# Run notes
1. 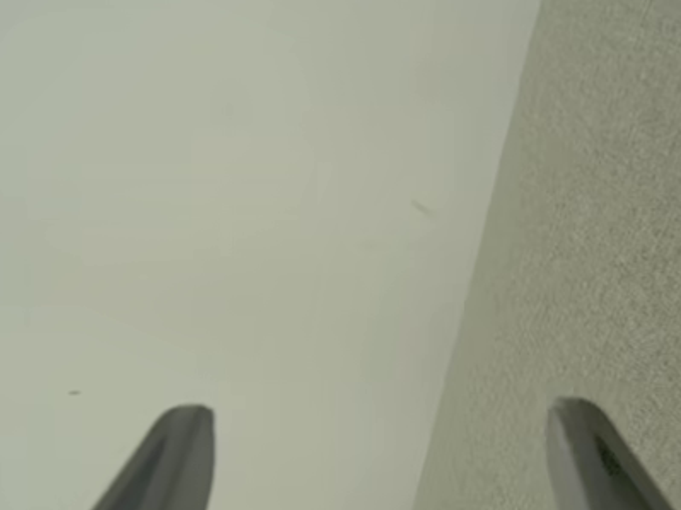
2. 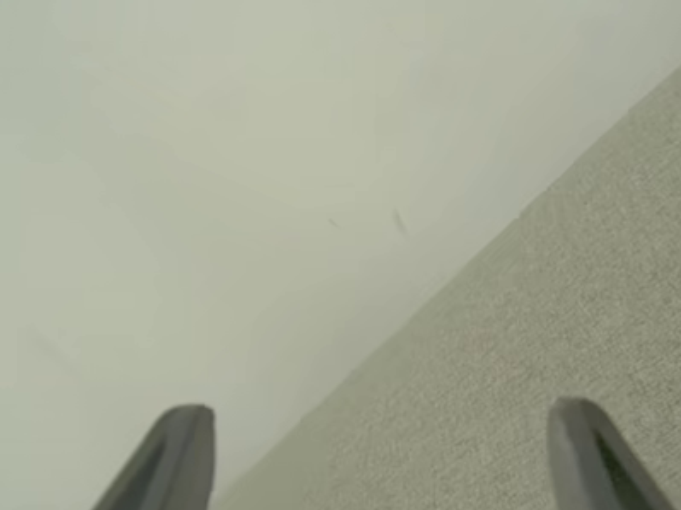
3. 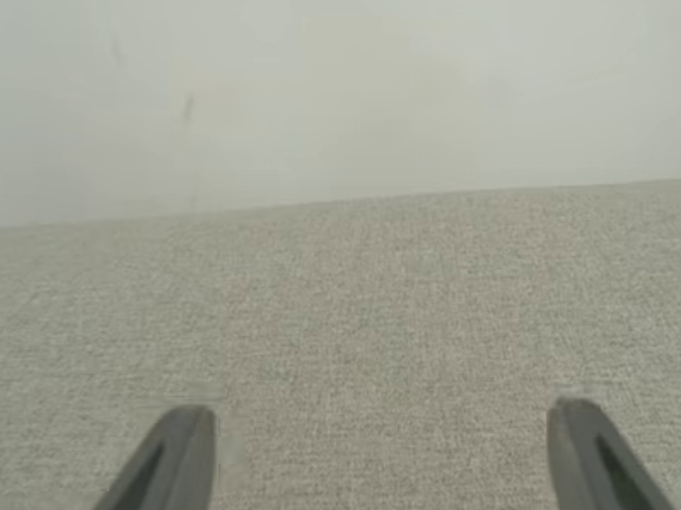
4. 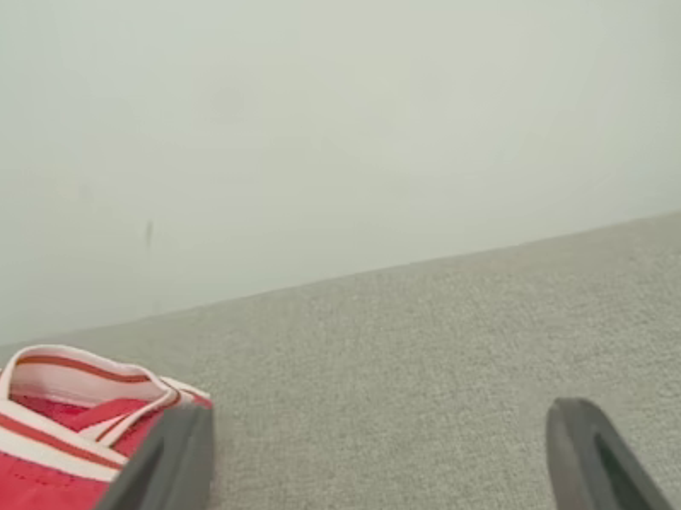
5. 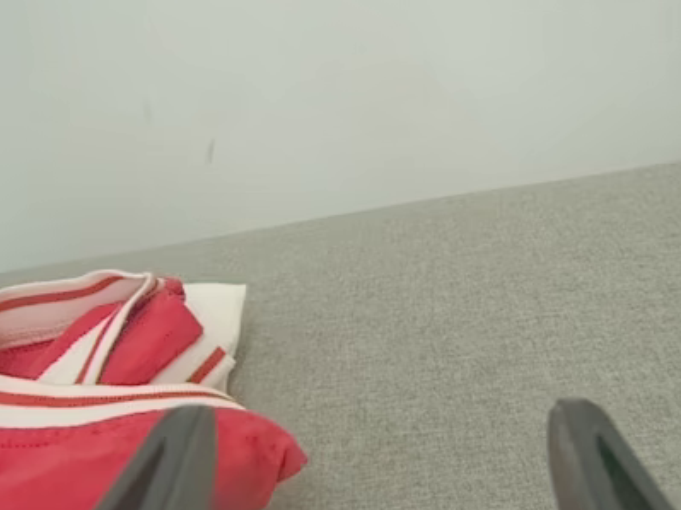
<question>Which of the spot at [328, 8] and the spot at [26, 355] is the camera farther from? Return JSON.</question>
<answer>{"value": "spot at [328, 8]"}</answer>
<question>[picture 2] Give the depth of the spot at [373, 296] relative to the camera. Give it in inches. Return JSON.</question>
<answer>{"value_in": 25}</answer>
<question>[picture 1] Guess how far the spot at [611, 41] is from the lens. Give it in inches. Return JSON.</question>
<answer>{"value_in": 12}</answer>
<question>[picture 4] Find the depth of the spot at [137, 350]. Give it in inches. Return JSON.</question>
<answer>{"value_in": 16}</answer>
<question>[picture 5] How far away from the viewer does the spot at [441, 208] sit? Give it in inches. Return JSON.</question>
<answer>{"value_in": 17}</answer>
